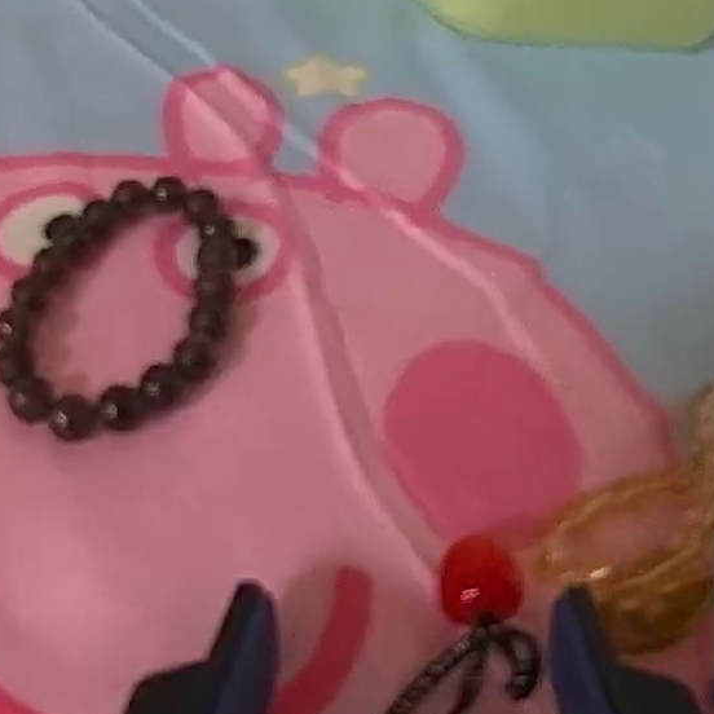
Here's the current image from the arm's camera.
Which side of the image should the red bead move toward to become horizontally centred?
left

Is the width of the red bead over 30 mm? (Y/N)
N

